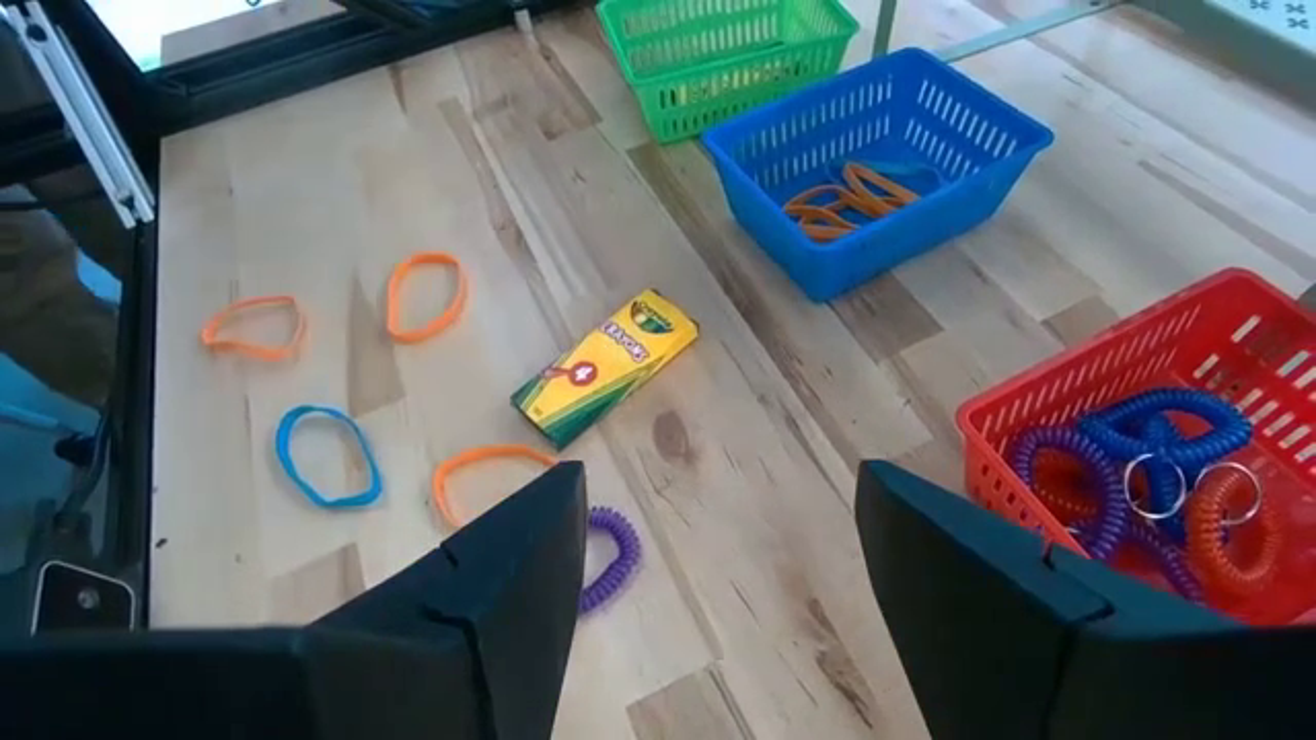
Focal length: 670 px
> The red basket at [1222, 340] and the yellow crayon box at [642, 338]: distance? Round it. Write numbers in words.
Ten inches
> how long the yellow crayon box at [642, 338] in real life
Round it. Write numbers in words.
Four inches
> If you measured straight from the purple coil at [609, 523] to the blue basket at [897, 112] with a ruler, what would you get? Round it. Write numbers in words.
Twelve inches
> Looking at this photo, what's the depth of the yellow crayon box at [642, 338]? Round it. Write numbers in words.
Fourteen inches
> At what distance from the camera does the green basket at [710, 72] appear? Round it. Write numbers in words.
Seventeen inches
> How far from the camera would you say the blue basket at [897, 112] is? Round it. Write numbers in words.
Sixteen inches
